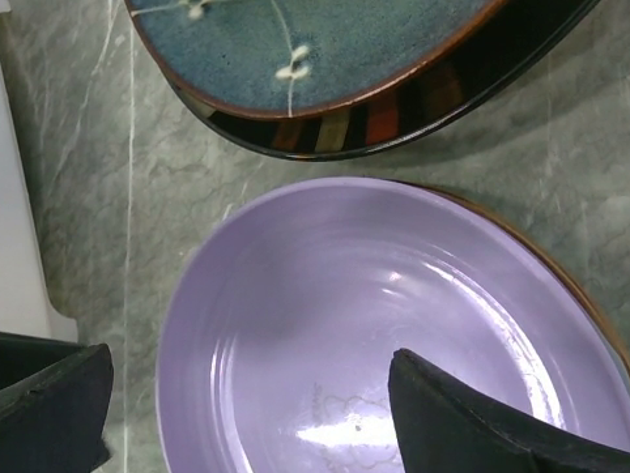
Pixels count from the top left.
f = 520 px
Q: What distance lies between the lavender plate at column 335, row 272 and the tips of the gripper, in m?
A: 0.082 m
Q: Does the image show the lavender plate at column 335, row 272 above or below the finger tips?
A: above
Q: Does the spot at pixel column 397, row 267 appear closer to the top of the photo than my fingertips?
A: yes
